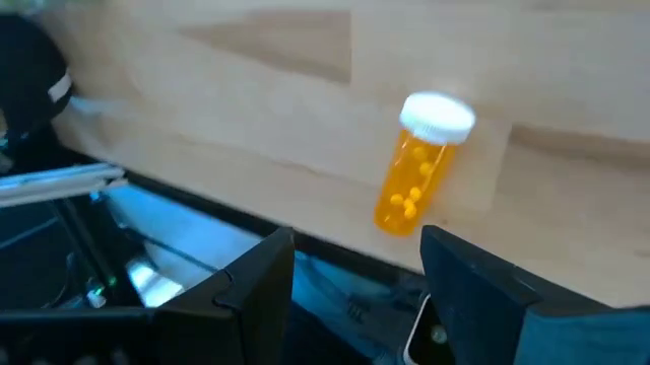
Is the gripper going to be short of the cap at (35, 77) even after moving 0.08 meters in the direction it points?
Options: No | Yes
Yes
The pale yellow medicine bottle at (437, 117) sideways from the fingers: how far?
Options: right 0.028 meters | left 0.028 meters
right 0.028 meters
Relative to the claw's center line in the wrist camera, how far up or down is the pale yellow medicine bottle at (437, 117)?
Options: down 0.036 meters | up 0.036 meters
up 0.036 meters
